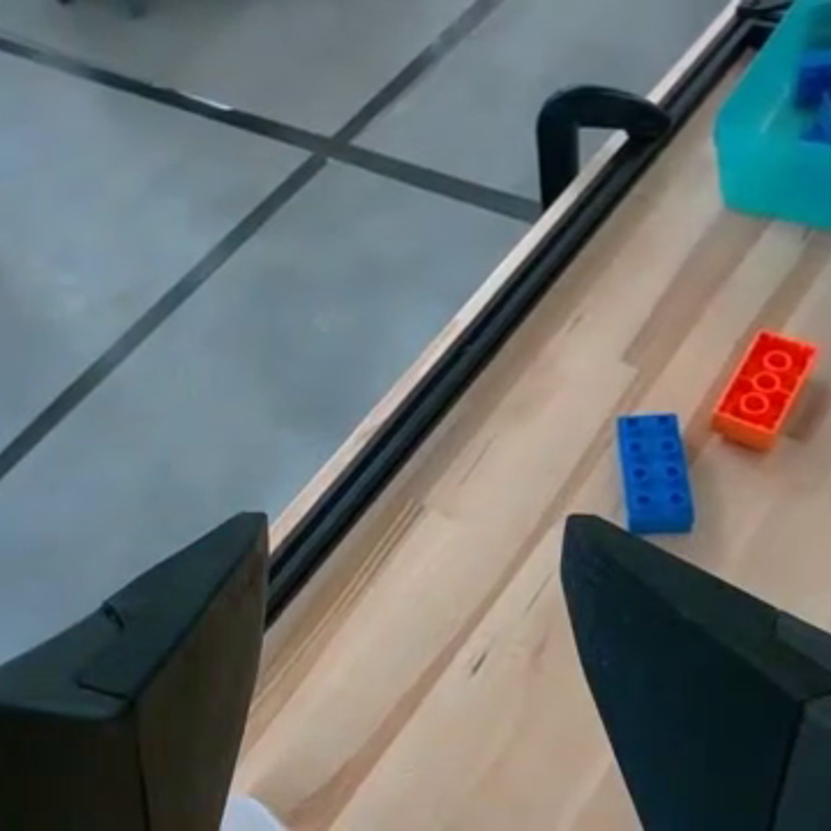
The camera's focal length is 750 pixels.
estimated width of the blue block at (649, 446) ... 3.2 cm
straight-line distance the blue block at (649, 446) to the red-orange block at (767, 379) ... 7.5 cm
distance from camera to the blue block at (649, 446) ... 39.7 cm
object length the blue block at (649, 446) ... 6.4 cm
